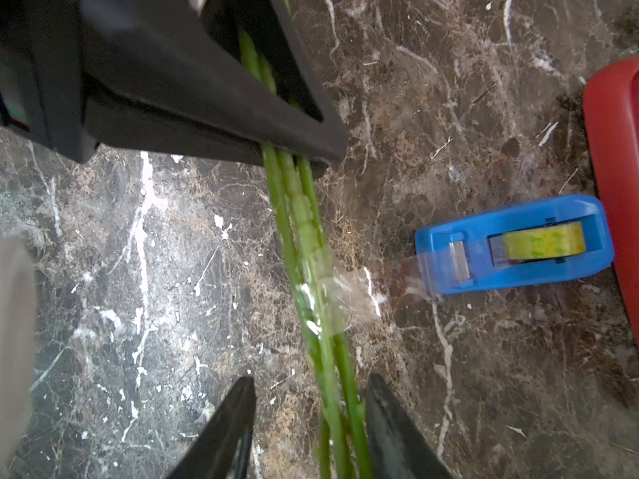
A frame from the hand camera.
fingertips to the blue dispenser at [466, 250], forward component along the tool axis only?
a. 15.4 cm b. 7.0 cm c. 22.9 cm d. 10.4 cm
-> d. 10.4 cm
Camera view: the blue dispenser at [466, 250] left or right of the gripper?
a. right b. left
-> a. right
